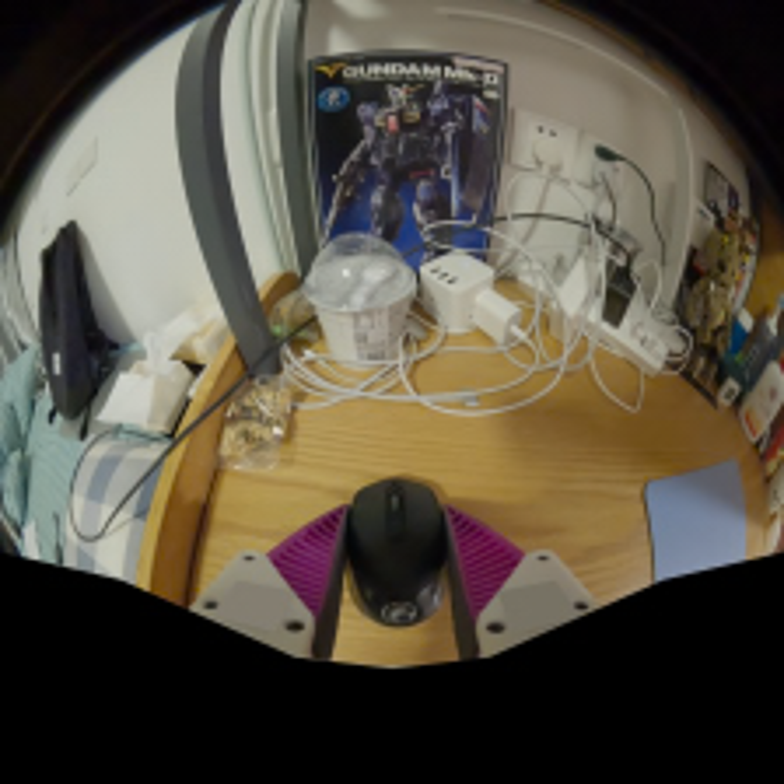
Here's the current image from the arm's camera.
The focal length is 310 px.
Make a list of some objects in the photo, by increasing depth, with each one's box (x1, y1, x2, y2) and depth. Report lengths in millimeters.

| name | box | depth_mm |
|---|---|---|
| clear plastic bag | [220, 374, 294, 472] | 228 |
| white plastic cup | [304, 234, 416, 364] | 229 |
| white power adapter | [546, 256, 592, 343] | 247 |
| white power strip | [518, 256, 672, 374] | 268 |
| white power cube | [420, 252, 494, 332] | 277 |
| white power adapter | [472, 290, 522, 346] | 280 |
| white tissue pack | [98, 304, 224, 434] | 328 |

